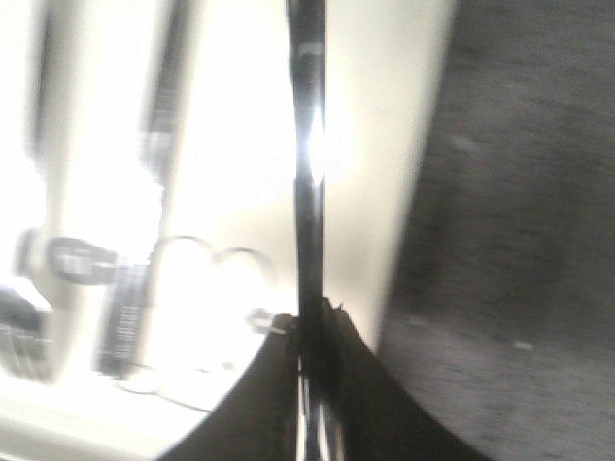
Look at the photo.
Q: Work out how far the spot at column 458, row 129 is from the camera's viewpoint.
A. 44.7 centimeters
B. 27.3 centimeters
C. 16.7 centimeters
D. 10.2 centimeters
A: C.
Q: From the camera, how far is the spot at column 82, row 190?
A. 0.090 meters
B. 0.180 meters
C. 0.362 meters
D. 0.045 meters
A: B.
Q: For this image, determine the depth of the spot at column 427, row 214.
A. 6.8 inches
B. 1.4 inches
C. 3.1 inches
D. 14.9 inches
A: A.
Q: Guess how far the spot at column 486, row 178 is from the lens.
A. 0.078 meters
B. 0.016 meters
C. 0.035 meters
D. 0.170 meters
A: D.
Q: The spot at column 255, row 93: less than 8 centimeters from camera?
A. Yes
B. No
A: B.
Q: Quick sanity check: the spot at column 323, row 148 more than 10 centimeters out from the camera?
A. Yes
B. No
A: A.
